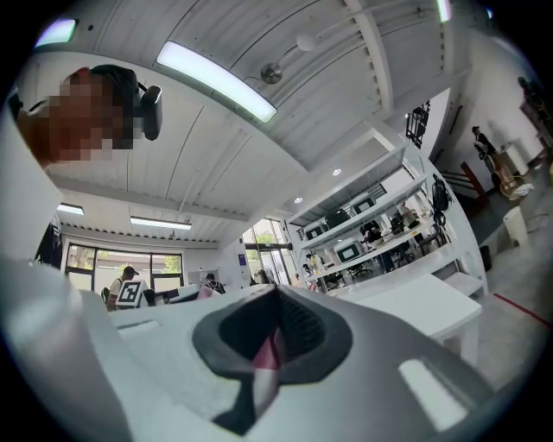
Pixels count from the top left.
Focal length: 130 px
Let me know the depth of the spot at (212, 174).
6.8 ft
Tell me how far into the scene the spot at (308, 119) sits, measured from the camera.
5.4 ft
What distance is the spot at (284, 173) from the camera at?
8.4 ft
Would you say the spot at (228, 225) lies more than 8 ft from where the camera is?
yep
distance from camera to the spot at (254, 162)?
7.0 ft
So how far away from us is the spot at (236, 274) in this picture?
15.4 ft
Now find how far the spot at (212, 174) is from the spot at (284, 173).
4.5 ft
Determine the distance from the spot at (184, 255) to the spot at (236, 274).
6.6 ft
